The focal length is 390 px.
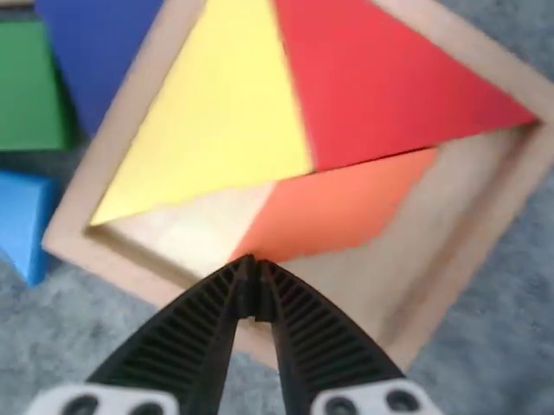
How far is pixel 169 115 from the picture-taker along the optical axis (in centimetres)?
11.5

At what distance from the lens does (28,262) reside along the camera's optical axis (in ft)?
0.383

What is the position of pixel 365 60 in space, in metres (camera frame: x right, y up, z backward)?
(0.027, 0.042, -0.117)

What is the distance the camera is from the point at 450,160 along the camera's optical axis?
0.125 m

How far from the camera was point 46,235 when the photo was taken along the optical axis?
0.383 ft

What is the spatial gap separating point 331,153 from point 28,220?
0.092m

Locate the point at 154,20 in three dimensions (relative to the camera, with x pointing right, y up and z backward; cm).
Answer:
(-3.4, 5.3, -11.3)

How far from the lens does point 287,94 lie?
4.60 inches

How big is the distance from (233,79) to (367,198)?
0.181ft

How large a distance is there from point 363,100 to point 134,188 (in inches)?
2.90

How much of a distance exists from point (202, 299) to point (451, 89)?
0.309 feet

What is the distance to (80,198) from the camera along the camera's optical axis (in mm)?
116

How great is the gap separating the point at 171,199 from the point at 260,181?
0.027 meters

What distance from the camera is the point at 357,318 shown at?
13.0 cm

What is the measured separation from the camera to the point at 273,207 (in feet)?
0.406

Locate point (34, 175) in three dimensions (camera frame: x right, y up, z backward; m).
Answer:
(-0.071, 0.008, -0.117)

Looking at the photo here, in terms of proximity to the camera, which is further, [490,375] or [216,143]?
[490,375]

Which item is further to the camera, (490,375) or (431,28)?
(490,375)

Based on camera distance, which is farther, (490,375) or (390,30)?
(490,375)

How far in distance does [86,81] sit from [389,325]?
0.121 meters

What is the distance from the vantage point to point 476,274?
133 mm
